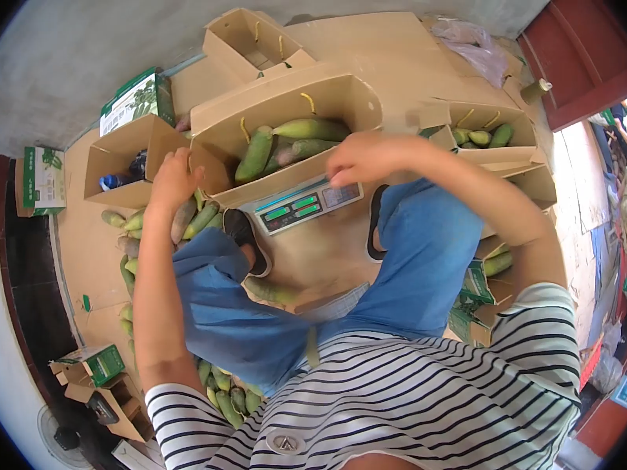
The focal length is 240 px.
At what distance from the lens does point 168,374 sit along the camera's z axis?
21.3cm

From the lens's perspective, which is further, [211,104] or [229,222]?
[229,222]

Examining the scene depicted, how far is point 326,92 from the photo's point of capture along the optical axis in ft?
1.529

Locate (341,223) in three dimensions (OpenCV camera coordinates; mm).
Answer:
(87, -37, 763)

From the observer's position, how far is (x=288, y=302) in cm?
76.1

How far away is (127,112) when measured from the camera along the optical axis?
0.661 m

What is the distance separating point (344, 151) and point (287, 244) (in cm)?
51.5

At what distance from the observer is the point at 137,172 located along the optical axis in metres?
0.742

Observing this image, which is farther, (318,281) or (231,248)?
(318,281)

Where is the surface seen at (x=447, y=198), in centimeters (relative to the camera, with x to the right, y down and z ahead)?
(18.9, -5.1, 30.0)

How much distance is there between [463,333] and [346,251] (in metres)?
0.481

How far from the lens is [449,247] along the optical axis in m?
0.310

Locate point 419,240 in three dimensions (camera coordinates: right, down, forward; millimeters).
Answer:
(164, 10, 350)

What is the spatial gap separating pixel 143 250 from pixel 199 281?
4.48 inches

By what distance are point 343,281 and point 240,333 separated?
0.477m

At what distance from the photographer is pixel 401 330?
0.394m

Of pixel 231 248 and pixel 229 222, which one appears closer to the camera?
pixel 231 248

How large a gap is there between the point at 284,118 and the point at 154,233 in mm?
379

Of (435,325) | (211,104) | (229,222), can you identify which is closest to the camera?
(435,325)

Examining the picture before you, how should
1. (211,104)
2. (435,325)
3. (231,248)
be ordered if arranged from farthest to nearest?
(231,248) → (211,104) → (435,325)

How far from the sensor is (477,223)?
0.969ft

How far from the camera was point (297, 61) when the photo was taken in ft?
1.711

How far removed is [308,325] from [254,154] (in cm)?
39.9
